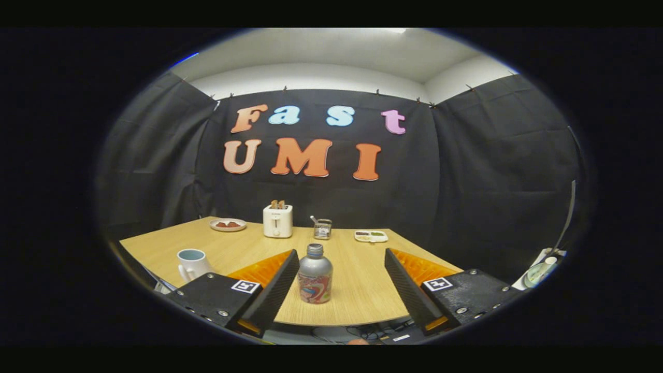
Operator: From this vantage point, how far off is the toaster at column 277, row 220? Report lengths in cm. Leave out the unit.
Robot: 71
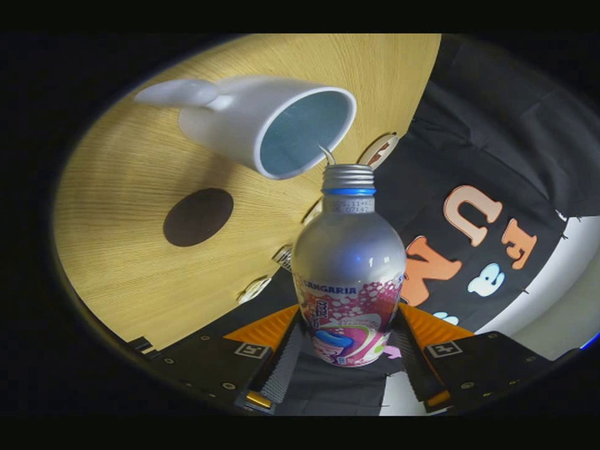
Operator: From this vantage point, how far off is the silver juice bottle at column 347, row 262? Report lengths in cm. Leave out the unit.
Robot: 9
